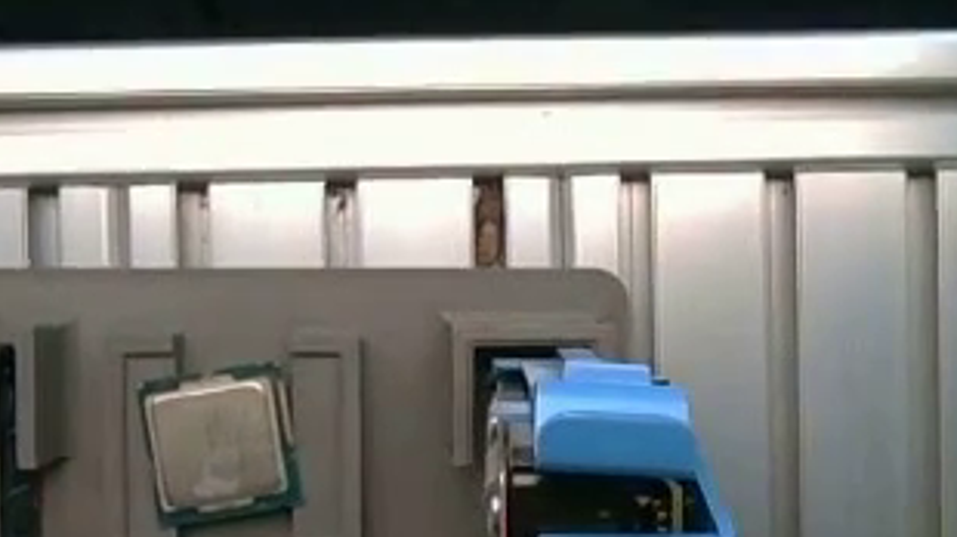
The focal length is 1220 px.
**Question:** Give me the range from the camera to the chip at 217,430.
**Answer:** Around 31cm.

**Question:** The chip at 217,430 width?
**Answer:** Around 4cm.

